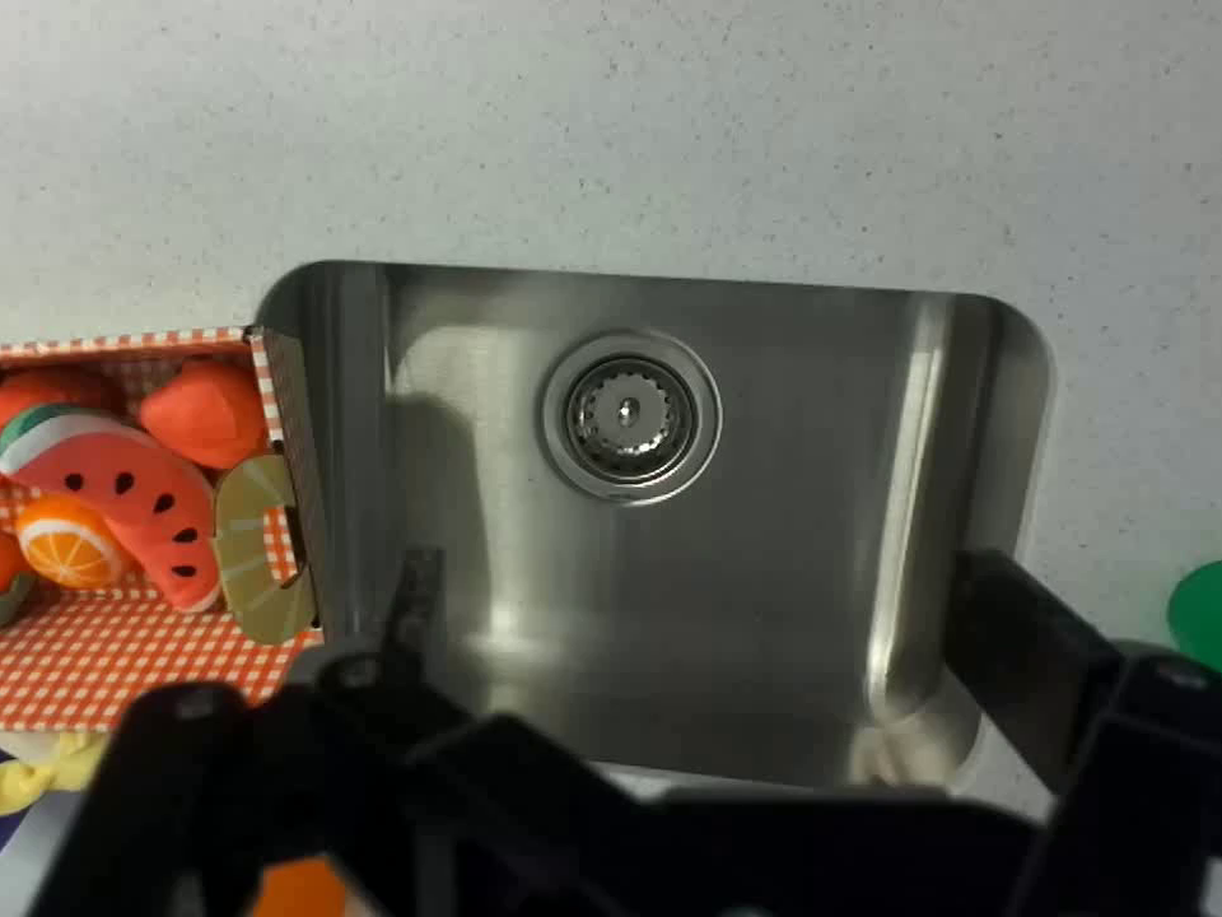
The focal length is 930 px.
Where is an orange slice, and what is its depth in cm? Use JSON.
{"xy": [75, 552], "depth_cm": 46.7}
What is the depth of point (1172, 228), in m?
0.398
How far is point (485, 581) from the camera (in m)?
0.646
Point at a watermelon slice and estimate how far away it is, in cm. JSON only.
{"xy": [64, 450], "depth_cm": 40.5}
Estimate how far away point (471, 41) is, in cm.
42.0
